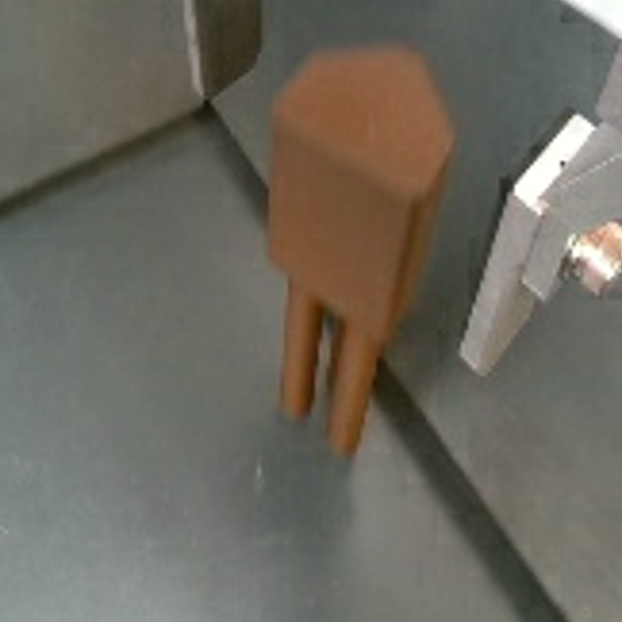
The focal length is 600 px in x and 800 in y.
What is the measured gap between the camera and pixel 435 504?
208 millimetres

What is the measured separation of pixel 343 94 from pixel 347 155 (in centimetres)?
1.6

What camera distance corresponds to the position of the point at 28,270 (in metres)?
0.239

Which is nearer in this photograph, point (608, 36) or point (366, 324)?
point (366, 324)

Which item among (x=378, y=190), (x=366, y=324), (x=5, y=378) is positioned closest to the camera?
(x=378, y=190)

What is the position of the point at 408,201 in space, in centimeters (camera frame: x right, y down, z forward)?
(2.2, -1.8, 13.3)

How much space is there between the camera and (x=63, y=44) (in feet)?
0.818

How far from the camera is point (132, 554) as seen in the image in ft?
0.624

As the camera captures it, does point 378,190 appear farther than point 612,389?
No

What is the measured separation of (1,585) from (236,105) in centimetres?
17.4

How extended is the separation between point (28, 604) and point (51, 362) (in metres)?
0.067

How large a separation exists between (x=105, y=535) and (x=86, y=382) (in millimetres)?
46

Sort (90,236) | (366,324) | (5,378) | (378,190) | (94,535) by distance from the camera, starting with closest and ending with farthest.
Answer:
1. (378,190)
2. (366,324)
3. (94,535)
4. (5,378)
5. (90,236)

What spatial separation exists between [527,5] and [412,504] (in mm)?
136

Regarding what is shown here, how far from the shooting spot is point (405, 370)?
215mm

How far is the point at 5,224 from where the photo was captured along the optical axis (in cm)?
24.9

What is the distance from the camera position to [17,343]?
0.731ft

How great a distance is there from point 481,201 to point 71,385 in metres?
0.154

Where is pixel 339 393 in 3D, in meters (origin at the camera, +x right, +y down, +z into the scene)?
(0.009, 0.020, 0.194)

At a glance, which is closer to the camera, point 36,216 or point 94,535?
point 94,535

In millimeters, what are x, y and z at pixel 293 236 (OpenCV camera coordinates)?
(-5, -15, 158)

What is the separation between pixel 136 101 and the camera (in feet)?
0.876

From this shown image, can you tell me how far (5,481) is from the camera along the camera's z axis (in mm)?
197
